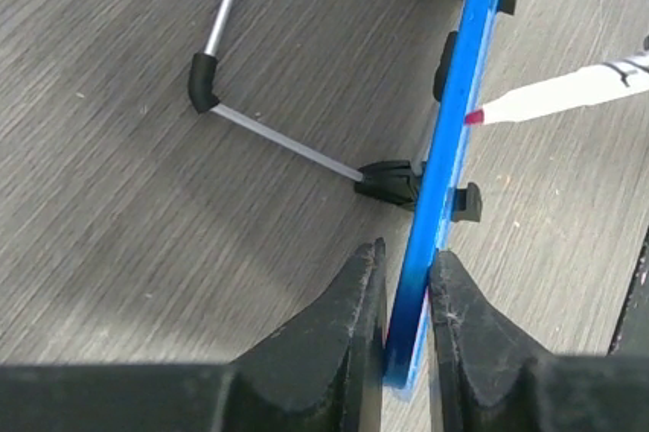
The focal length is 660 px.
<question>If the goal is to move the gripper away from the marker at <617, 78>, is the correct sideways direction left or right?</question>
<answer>left</answer>
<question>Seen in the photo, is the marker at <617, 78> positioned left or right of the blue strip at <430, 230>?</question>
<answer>right</answer>
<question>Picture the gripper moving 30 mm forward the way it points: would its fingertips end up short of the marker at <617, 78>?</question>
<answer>yes</answer>
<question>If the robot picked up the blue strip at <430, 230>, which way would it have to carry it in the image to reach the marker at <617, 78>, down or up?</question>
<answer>up</answer>
